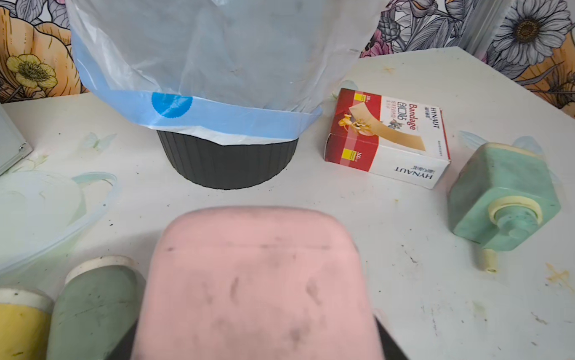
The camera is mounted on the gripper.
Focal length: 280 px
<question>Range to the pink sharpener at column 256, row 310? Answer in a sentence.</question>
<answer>The camera is separated from the pink sharpener at column 256, row 310 by 0.058 metres.</answer>
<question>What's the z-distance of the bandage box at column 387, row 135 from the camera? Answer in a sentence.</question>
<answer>Measured from the camera, the bandage box at column 387, row 135 is 0.355 metres away.</answer>
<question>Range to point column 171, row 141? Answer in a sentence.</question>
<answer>Relative to the camera, point column 171, row 141 sits at a depth of 0.292 metres.</answer>
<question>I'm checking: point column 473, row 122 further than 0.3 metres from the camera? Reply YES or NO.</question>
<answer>YES</answer>
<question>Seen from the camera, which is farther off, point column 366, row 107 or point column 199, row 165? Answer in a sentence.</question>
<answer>Measured from the camera, the farther of point column 366, row 107 and point column 199, row 165 is point column 366, row 107.</answer>
